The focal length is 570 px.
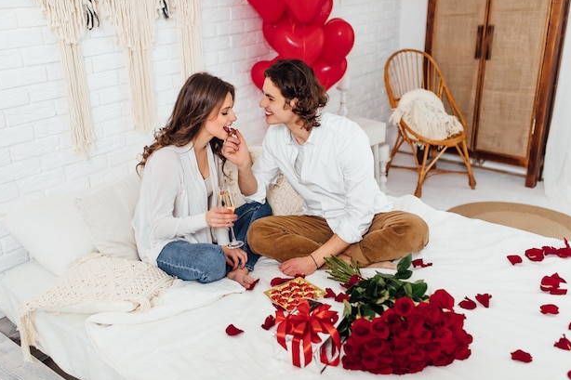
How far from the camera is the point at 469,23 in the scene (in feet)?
12.6

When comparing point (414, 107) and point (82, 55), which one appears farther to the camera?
point (414, 107)

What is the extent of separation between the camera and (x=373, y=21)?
162 inches

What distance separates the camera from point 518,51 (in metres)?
3.69

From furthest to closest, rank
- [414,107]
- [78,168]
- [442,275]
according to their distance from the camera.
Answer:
[414,107] → [78,168] → [442,275]

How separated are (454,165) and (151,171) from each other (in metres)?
2.91

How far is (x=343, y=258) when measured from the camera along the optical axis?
88.1 inches

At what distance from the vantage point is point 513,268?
82.9 inches

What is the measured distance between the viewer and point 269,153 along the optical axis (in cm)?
239

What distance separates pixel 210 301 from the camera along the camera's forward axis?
1.96 m

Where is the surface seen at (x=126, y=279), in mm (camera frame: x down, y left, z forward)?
(315, 564, 2012)

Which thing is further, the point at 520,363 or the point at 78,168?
the point at 78,168

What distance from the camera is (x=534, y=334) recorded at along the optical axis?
173 centimetres

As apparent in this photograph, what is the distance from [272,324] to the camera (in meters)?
1.81

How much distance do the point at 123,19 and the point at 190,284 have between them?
1227mm

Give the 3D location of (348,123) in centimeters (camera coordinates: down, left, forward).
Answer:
(-27, -25, 226)

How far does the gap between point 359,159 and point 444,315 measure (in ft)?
2.54

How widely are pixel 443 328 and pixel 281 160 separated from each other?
1.05 m

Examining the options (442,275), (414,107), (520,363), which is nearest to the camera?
(520,363)

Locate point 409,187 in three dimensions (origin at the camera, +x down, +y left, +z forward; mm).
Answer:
(-19, -866, 3973)

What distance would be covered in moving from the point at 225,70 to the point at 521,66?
6.45ft

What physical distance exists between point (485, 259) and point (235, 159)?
1039mm

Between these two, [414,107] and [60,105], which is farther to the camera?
[414,107]
